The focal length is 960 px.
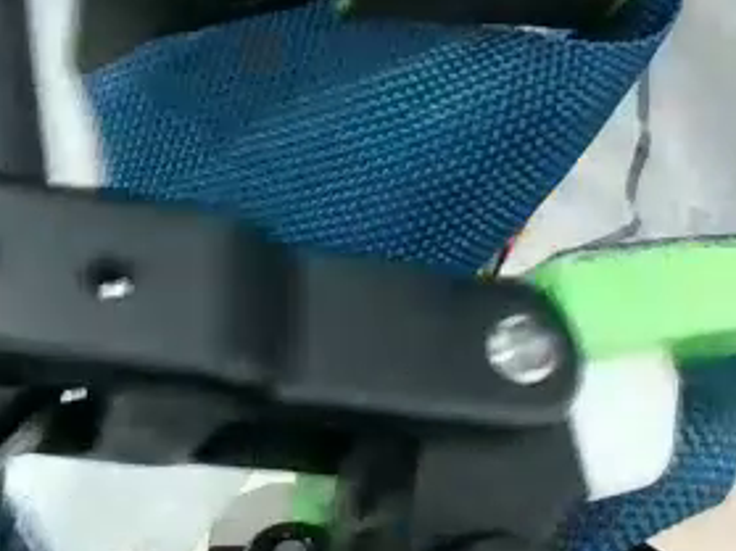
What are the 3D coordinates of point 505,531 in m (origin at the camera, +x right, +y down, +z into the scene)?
(0.012, 0.022, 0.079)

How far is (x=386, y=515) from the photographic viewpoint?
0.257 ft

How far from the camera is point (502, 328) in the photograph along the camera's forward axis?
8.1cm

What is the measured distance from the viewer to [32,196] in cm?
6.2

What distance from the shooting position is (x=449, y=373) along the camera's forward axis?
0.077m

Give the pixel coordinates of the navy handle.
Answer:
[362, 138]

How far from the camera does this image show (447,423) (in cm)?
7.6

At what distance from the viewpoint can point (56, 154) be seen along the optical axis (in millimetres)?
68

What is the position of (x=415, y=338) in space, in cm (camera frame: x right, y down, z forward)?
(0.4, 0.5, 7.6)

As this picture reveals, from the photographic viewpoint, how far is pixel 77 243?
0.205ft

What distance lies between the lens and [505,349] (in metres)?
0.080
